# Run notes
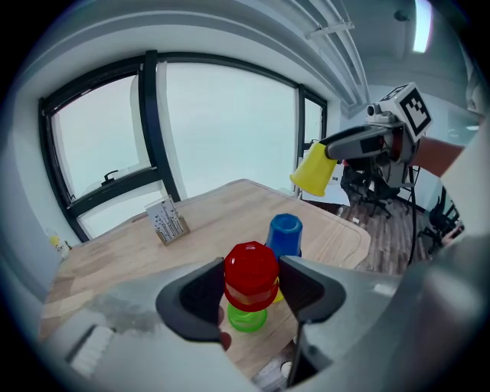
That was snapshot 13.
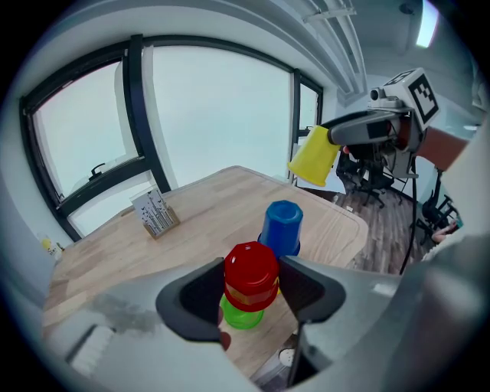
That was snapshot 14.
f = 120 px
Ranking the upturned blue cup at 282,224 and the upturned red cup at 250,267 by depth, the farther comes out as the upturned blue cup.
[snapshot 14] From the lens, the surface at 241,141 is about 108.1 centimetres away.
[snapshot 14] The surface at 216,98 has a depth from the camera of 74.8 centimetres.
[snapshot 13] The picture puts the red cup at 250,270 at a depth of 8.6 centimetres.
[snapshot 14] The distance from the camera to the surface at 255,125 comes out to 108.9 centimetres.
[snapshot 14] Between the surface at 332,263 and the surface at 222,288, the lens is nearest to the surface at 222,288.
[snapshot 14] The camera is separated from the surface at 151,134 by 53.3 centimetres.
